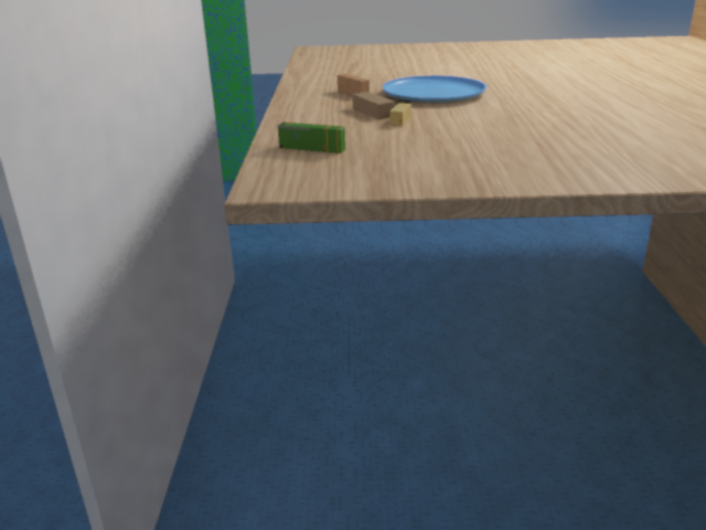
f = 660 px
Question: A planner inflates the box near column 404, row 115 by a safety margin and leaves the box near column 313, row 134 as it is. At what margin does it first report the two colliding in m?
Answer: 0.153

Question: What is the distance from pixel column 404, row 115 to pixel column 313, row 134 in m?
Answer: 0.204

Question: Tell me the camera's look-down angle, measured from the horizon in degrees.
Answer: 27

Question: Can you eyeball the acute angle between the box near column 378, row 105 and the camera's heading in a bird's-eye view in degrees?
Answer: 28

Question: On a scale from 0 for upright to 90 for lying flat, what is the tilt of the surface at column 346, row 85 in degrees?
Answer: 0

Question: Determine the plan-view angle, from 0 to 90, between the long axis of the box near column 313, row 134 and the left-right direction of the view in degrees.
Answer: 20

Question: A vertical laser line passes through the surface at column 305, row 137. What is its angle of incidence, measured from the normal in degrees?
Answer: 90

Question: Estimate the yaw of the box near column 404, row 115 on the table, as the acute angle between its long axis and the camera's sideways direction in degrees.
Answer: 71

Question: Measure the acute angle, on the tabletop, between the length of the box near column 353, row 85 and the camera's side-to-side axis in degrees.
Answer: 55

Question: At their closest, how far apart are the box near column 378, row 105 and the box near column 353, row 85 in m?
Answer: 0.061

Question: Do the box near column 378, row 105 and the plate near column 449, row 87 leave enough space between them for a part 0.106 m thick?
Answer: No.

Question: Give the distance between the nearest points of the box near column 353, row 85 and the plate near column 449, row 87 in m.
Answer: 0.027

